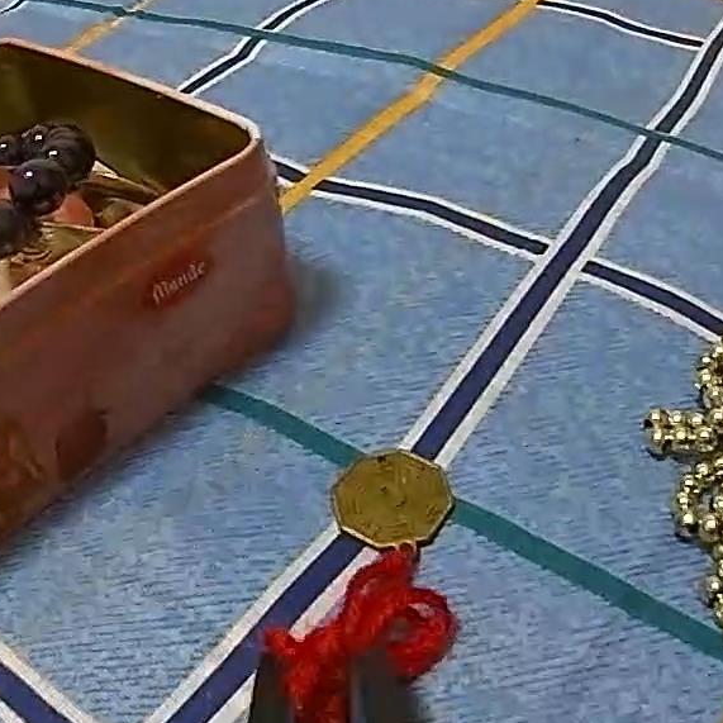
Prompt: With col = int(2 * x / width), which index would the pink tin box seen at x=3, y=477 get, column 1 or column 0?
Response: column 0

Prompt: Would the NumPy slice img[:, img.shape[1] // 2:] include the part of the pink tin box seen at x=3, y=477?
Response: no

